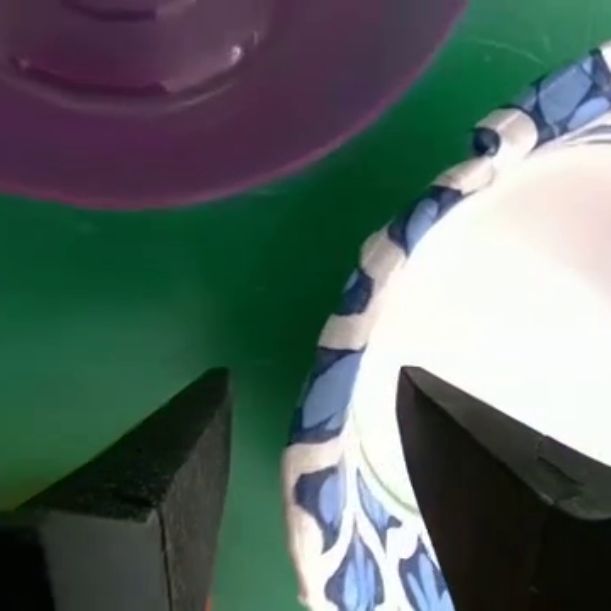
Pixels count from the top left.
Which way should I jog the tool to line it up with the purple bowl at 100,77, left or right?
Answer:
left
Say whether the arm needs to shift left or right to align with the white bowl at 567,323.
Answer:
right
Camera distance of the white bowl at 567,323? Report lengths in cm. A rough figure will do.
Answer:
15
My camera shows the purple bowl at 100,77; should I move up or down in this frame to point straight at it?
Answer:
up
